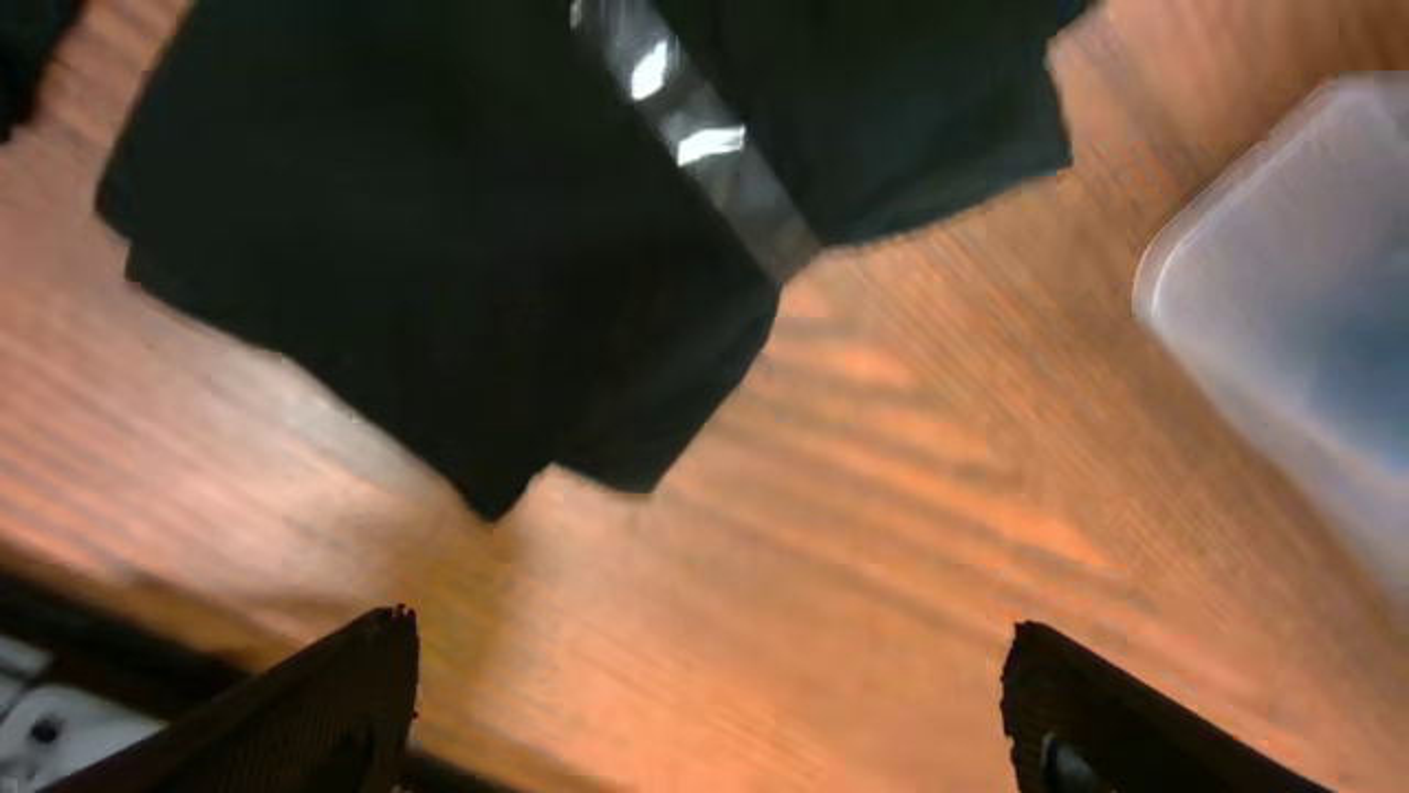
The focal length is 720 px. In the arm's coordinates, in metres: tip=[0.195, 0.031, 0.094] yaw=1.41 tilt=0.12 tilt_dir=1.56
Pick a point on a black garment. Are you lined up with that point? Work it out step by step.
Black garment: at (399, 197)
Going straight down, the gripper lands at: (659, 357)
Offset right in the picture ≈ -0.059 m
Offset up in the picture ≈ 0.042 m
Picture right, in the arm's axes = (cos(yaw), sin(yaw)) = (cos(1.41), sin(1.41)) = (0.160, 0.987)
Picture up, in the arm's axes = (-sin(yaw), cos(yaw)) = (-0.987, 0.160)
Move = offset right × picture right + offset up × picture up = -0.059 × (0.160, 0.987) + 0.042 × (-0.987, 0.160) = (-0.051, -0.052) m
Goal = tip + move = (0.195, 0.031) + (-0.051, -0.052) = (0.144, -0.021) m
Length of the move = √((-0.051)² + (-0.052)²) = 0.073 m
Lined up (within 0.02 m)? 0.073 ≥ 0.02, so no
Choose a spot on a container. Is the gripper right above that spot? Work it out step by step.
Container: at (1273, 267)
Going straight down, the gripper lands at: (659, 357)
Offset right in the picture ≈ 0.171 m
Offset up in the picture ≈ 0.023 m
Picture right, in the arm's axes = (cos(yaw), sin(yaw)) = (cos(1.41), sin(1.41)) = (0.160, 0.987)
Picture up, in the arm's axes = (-sin(yaw), cos(yaw)) = (-0.987, 0.160)
Move = offset right × picture right + offset up × picture up = 0.171 × (0.160, 0.987) + 0.023 × (-0.987, 0.160) = (0.005, 0.172) m
Goal = tip + move = (0.195, 0.031) + (0.005, 0.172) = (0.200, 0.203) m
Length of the move = √(0.005² + 0.172²) = 0.172 m
Lined up (within 0.02 m)? 0.172 ≥ 0.02, so no
